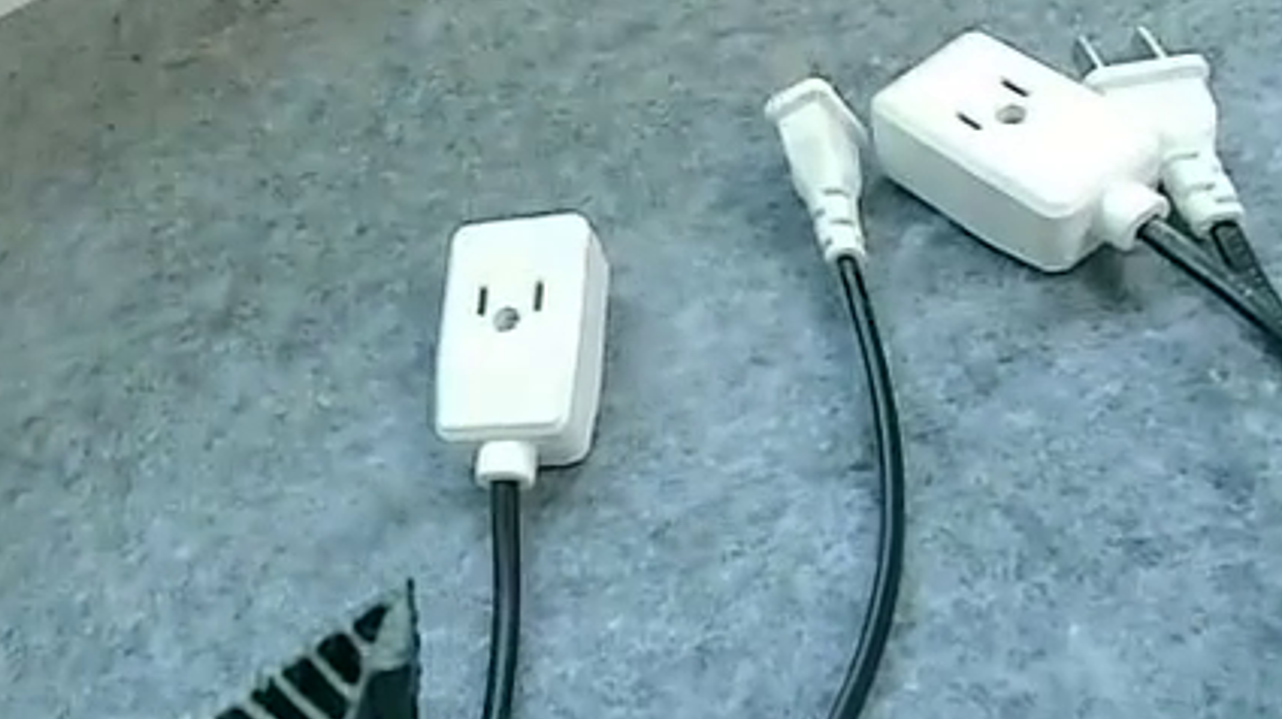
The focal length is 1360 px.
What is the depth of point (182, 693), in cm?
26.2
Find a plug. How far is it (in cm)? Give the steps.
Position in the image: (1002, 143)
Edges: (904, 76), (1138, 232)
Span in the image = √((1138 - 904)² + (232 - 76)²) = 281 px
Physical span ≈ 5.4 cm
Distance from the camera = focal length · physical span / span in the image = 1360 · 5.4 / 281 = 26.1 cm
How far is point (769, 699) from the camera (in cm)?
22.8
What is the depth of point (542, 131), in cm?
32.4
